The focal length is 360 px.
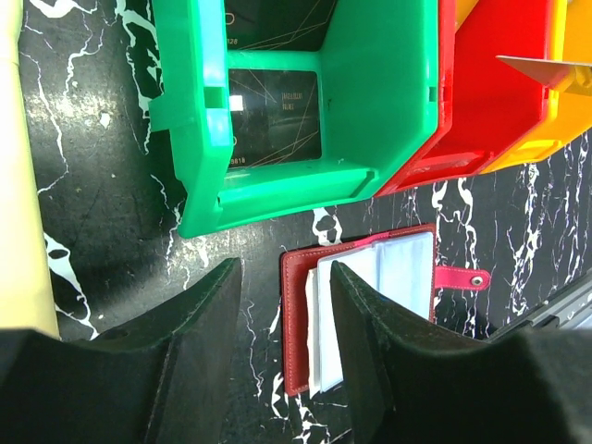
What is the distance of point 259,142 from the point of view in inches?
8.26

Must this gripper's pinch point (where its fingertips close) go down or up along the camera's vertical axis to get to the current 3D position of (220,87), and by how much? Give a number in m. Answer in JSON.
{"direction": "up", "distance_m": 0.062}

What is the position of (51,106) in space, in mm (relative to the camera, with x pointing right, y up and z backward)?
(-103, 51, -156)

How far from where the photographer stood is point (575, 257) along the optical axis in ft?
1.744

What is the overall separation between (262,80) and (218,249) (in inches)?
3.92

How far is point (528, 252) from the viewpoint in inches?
17.31

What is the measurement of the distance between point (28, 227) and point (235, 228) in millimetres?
103

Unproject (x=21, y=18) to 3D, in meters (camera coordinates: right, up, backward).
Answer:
(-0.105, 0.081, -0.141)

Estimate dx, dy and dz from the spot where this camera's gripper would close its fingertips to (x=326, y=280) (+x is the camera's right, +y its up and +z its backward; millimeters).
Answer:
(27, -19, -91)

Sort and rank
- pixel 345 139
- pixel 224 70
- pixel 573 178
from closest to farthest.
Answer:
1. pixel 224 70
2. pixel 345 139
3. pixel 573 178

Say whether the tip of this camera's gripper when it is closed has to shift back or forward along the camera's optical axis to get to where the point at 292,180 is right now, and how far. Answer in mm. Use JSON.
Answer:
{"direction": "forward", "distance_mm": 30}

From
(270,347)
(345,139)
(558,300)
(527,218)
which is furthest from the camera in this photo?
(558,300)

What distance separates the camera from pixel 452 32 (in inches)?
6.82

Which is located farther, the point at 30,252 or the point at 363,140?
the point at 363,140

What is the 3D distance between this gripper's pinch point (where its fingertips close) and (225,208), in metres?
0.039

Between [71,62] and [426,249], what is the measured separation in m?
0.273

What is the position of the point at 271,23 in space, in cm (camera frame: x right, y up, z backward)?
(-0.9, 10.7, -19.1)

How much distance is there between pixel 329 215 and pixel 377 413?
188 mm

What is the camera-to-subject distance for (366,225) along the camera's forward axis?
10.82 inches

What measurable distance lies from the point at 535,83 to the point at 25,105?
0.949 ft

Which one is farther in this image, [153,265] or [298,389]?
[298,389]

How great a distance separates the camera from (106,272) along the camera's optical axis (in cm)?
17.9

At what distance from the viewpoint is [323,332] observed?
247 millimetres

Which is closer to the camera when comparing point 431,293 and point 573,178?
point 431,293

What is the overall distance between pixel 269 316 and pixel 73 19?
0.189 m

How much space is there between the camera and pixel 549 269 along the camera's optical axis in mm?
485

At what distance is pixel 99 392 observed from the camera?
44 mm
